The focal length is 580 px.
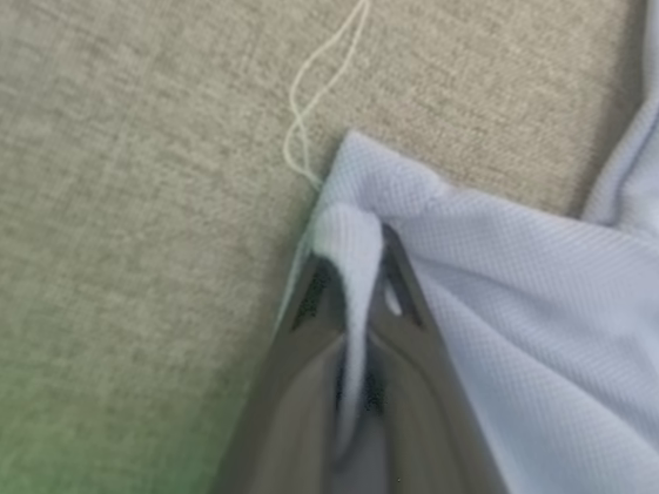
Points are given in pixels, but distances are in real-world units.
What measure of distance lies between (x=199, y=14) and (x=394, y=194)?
4.2cm

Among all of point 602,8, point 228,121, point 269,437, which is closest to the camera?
point 269,437

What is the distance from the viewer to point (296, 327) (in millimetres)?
79

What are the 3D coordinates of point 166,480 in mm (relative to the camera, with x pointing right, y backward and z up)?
(-24, -85, -34)

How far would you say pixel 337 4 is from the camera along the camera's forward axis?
0.093 meters

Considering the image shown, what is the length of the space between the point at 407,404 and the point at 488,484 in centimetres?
1.3

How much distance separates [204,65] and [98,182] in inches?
0.93

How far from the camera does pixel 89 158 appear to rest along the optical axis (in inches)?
3.12

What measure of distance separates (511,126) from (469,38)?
19 mm

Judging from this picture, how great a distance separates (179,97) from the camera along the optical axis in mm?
84

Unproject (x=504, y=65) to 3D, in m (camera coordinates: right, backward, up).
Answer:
(0.034, -0.108, 0.035)

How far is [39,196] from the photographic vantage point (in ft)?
0.252

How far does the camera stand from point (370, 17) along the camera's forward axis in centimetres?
9.6

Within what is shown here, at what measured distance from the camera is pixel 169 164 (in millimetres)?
84

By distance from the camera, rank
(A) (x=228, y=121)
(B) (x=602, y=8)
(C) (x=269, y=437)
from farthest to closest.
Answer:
(B) (x=602, y=8), (A) (x=228, y=121), (C) (x=269, y=437)

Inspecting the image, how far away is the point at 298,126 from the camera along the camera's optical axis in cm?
9.2

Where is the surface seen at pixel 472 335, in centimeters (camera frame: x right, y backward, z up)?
(2.5, -10.2, -1.5)

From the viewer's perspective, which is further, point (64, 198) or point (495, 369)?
point (495, 369)

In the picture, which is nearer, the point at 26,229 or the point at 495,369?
the point at 26,229

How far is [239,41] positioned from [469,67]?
0.044 metres

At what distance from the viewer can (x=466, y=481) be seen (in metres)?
0.062

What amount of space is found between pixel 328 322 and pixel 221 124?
0.112 ft
